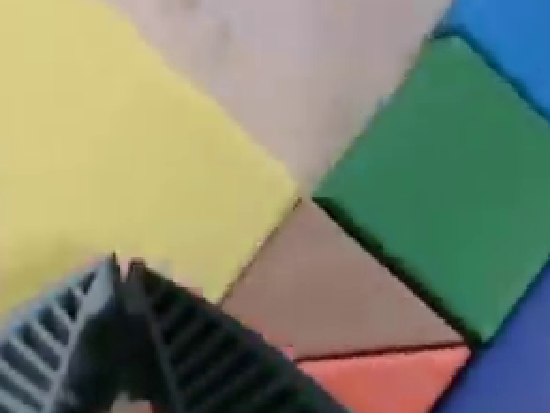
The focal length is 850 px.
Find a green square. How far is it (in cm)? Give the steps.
Pixel: (458, 184)
Edge pixels: (398, 267), (527, 103)
Size in pixels = √((527 - 398)² + (267 - 103)²) = 209 px
Physical size ≈ 3.5 cm
Depth = focal length · physical size / size in pixels = 850 · 3.5 / 209 = 14.2 cm
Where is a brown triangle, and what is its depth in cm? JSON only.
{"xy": [312, 291], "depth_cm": 13.5}
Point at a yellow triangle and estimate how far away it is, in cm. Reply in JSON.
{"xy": [107, 154], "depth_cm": 13.3}
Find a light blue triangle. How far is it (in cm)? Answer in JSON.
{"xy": [517, 10], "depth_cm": 14.3}
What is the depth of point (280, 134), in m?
0.139
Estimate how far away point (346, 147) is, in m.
0.141
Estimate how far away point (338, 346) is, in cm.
13.4
